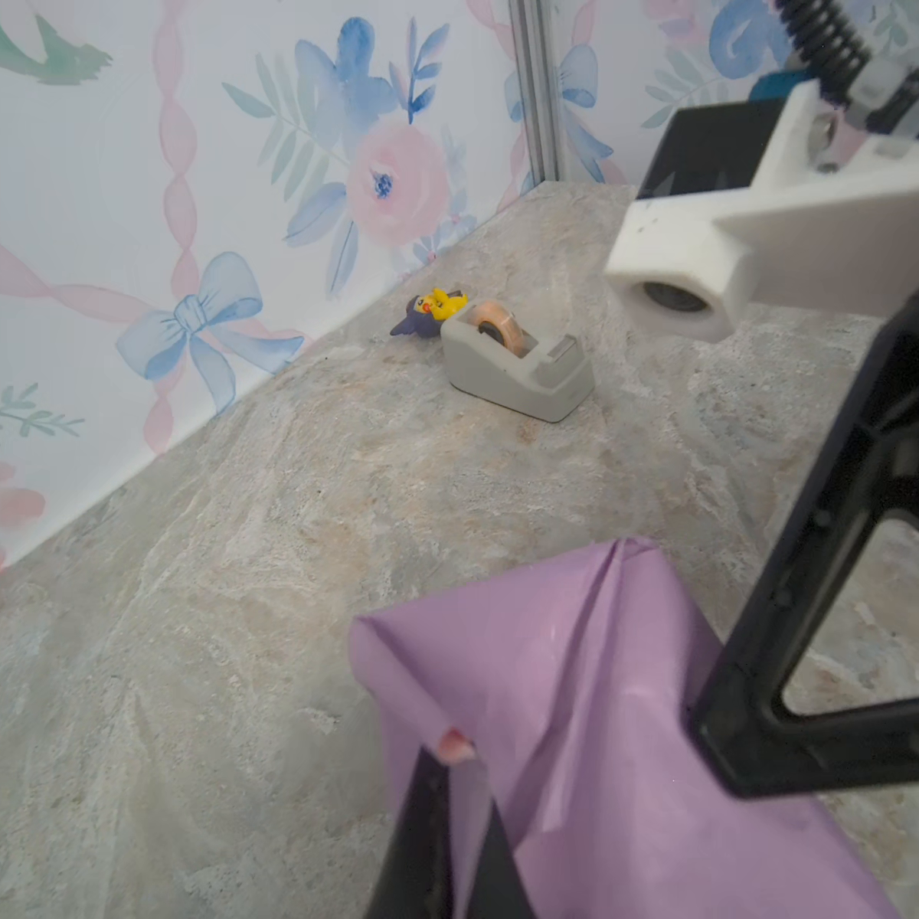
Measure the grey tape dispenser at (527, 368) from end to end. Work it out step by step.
Real span ≈ 12.5 cm
Edge pixels: (441, 330), (588, 395)
Span in the image = √((588 − 441)² + (395 − 330)²) = 161 px
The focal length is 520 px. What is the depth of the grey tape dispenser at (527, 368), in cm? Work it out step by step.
Distance from the camera = focal length × real span / span in the image = 520 × 12.5 / 161 = 40.4 cm
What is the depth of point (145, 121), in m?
0.43
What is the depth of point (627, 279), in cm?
13.6
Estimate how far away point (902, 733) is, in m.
0.08
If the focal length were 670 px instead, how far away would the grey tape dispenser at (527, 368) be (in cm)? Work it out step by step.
Distance from the camera = focal length × real span / span in the image = 670 × 12.5 / 161 = 52.0 cm
